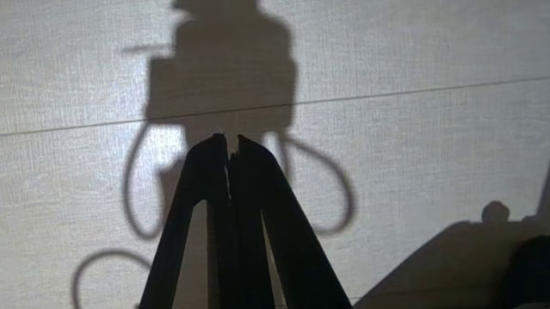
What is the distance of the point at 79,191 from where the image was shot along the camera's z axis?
0.519 meters

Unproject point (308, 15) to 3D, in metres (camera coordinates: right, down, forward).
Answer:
(0.028, -0.124, 0.525)

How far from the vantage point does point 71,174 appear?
515 millimetres

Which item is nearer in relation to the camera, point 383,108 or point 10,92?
point 10,92

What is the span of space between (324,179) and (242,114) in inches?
3.93

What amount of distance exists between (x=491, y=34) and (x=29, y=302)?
1.664 ft

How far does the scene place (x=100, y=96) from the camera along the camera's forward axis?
509 millimetres

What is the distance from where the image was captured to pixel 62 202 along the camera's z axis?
51.8 cm

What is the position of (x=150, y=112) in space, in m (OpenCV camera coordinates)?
(-0.116, -0.040, 0.517)

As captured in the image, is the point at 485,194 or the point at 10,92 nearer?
the point at 10,92

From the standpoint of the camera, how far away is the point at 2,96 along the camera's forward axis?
0.495 metres

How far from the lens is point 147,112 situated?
1.695 ft

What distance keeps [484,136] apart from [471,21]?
0.346ft

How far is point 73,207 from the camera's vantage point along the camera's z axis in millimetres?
520

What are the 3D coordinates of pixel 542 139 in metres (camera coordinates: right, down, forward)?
(0.245, -0.013, 0.573)

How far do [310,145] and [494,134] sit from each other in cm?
17.1

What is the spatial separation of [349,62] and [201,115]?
143 millimetres

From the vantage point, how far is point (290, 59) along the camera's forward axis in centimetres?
52.8

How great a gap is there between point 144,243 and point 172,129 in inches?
4.53

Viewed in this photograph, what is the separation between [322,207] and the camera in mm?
553
